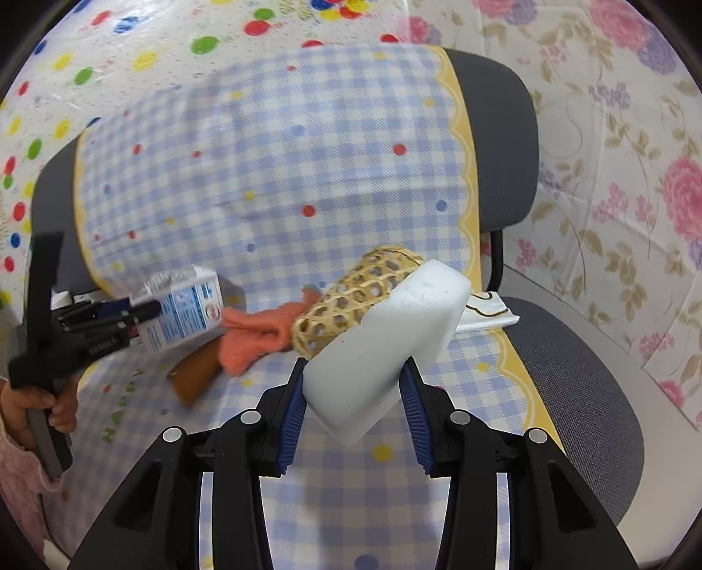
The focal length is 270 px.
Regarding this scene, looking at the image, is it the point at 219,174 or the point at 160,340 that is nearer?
the point at 160,340

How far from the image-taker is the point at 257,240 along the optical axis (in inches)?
12.49

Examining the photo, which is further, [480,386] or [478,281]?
[478,281]

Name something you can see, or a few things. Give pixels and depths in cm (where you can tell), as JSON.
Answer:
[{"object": "cloth-covered chair", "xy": [583, 377]}, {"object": "woven bamboo basket", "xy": [351, 298], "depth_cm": 22.9}, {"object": "orange cloth", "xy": [255, 329], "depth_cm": 24.7}, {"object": "carton", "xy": [185, 307], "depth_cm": 24.3}, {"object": "white foam block", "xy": [386, 333], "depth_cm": 11.6}]

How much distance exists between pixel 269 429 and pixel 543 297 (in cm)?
52.6

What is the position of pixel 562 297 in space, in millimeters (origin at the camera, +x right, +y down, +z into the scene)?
(378, -2, 384)

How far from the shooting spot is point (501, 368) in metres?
0.236

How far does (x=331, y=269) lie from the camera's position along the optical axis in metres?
0.344

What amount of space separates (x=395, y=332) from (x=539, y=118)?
465 mm

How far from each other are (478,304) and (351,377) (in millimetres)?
258

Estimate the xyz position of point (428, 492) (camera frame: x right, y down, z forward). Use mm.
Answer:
(52, 136, 150)

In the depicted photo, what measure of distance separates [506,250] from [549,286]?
12.1cm

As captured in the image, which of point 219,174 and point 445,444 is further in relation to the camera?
point 219,174

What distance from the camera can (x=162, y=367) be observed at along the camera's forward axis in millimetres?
249

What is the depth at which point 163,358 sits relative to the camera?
263 mm

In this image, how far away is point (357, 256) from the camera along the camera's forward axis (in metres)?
0.337

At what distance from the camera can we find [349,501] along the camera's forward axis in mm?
148

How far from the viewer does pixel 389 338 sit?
0.376 ft
